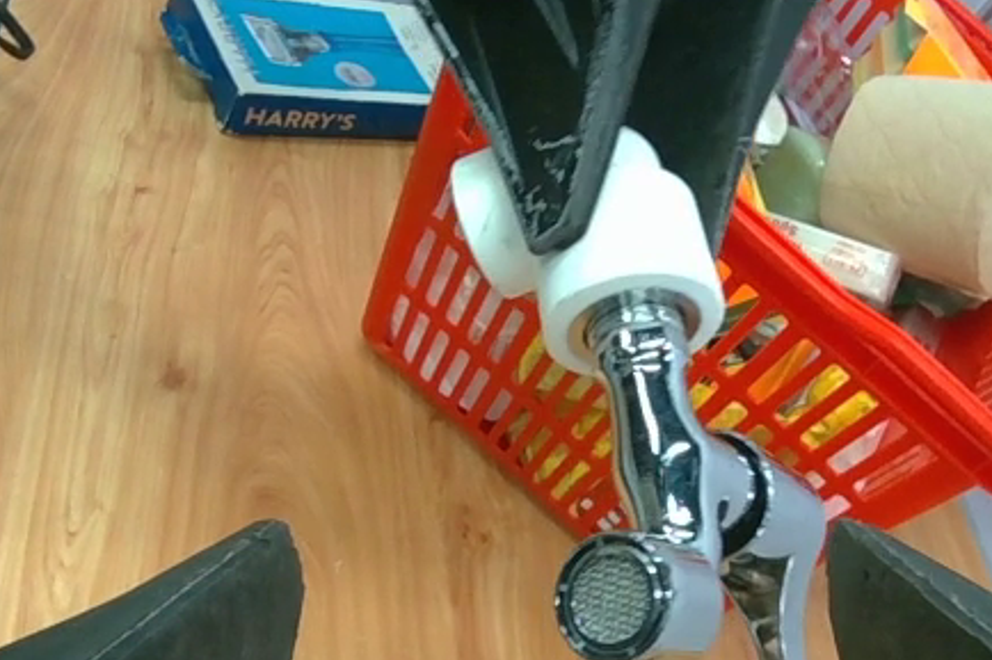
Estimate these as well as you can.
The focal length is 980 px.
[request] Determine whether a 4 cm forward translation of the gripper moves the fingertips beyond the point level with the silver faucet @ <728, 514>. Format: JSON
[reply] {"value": true}
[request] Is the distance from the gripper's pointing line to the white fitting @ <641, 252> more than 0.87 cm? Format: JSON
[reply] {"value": true}
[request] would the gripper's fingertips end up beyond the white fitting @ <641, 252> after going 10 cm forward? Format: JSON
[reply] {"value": true}
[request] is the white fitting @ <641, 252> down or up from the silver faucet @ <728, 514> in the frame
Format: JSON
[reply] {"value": "up"}
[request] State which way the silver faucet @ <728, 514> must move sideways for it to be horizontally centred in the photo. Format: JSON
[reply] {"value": "left"}
